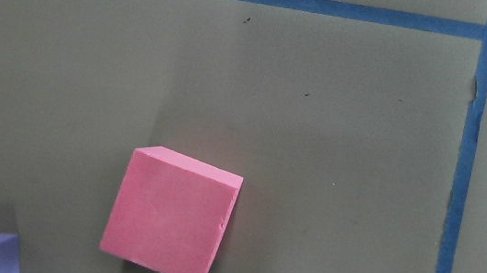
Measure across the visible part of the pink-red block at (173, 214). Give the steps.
Physical size ≈ 6.3 cm
Opposite edges: (118, 193), (222, 233)
Size in the image = sqrt((222 - 118)^2 + (233 - 193)^2) = 111 px
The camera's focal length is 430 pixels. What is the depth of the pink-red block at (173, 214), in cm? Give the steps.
Depth = focal length * physical size / size in the image = 430 * 6.3 / 111 = 24.4 cm
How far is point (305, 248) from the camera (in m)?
0.289
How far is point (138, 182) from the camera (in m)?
0.238
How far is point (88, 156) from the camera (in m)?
0.301
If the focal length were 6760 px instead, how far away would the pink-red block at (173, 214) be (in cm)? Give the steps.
Depth = focal length * physical size / size in the image = 6760 * 6.3 / 111 = 383.7 cm
